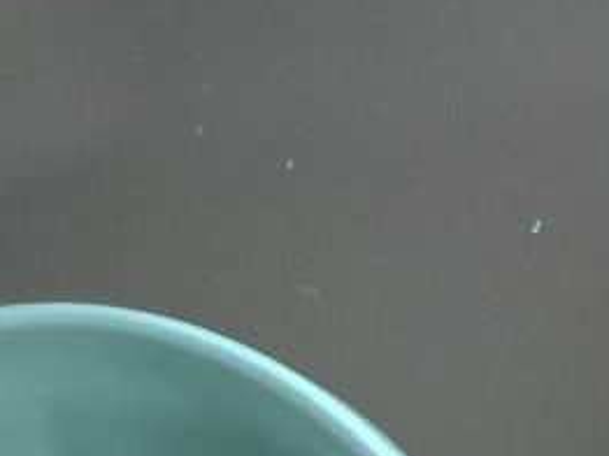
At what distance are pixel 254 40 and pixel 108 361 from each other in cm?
6.7

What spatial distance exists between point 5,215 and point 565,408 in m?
0.12

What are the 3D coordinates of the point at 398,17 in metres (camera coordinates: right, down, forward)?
(0.018, -0.041, 0.207)

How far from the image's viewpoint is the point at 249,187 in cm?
21.2

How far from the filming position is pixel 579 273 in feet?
0.65

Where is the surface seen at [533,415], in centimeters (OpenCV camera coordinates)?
(4.3, 3.5, 20.1)

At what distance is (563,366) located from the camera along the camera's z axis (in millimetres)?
200

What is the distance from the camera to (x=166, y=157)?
21.5 cm

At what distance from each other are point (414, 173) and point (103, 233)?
0.06 meters

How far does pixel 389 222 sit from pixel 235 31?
0.158 ft

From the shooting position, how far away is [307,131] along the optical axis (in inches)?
8.26

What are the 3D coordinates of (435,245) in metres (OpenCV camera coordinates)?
(0.025, 0.003, 0.205)

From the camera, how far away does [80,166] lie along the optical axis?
0.718 feet

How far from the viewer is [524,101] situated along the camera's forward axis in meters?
0.20

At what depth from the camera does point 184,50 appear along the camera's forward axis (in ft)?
0.70

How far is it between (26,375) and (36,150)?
0.05 metres

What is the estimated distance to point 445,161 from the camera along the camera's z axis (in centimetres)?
20.5
